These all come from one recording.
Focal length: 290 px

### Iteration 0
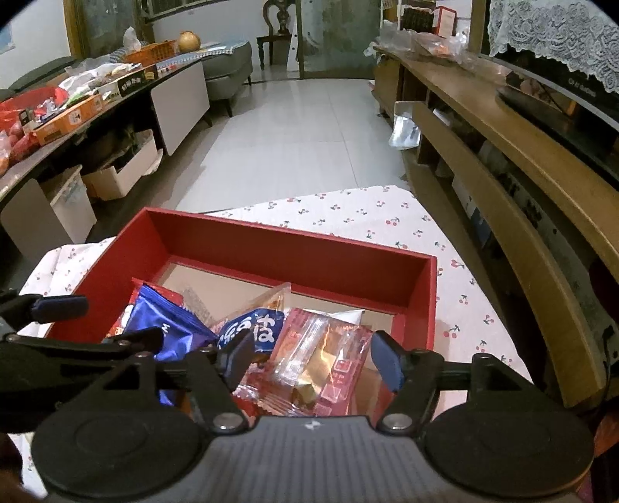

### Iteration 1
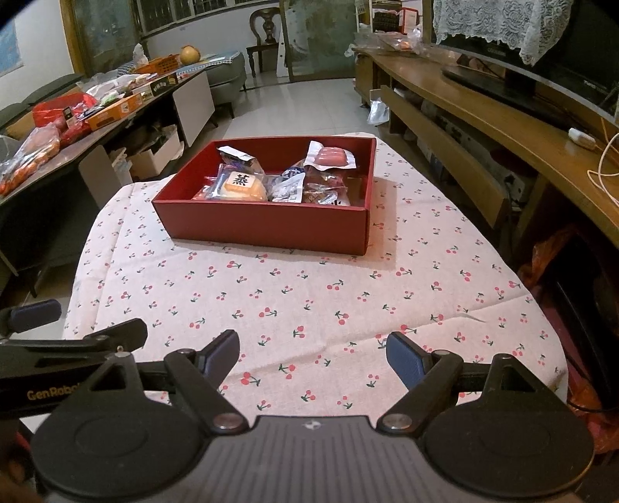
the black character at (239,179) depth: 351 mm
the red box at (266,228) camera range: 334 mm
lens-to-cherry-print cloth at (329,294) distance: 305 mm
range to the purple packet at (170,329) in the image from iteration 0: 197 mm
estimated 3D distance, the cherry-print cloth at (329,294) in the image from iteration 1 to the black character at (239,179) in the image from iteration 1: 185 mm
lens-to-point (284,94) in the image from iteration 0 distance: 1691 mm
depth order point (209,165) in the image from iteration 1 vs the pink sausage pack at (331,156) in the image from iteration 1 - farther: point (209,165) in the image from iteration 1
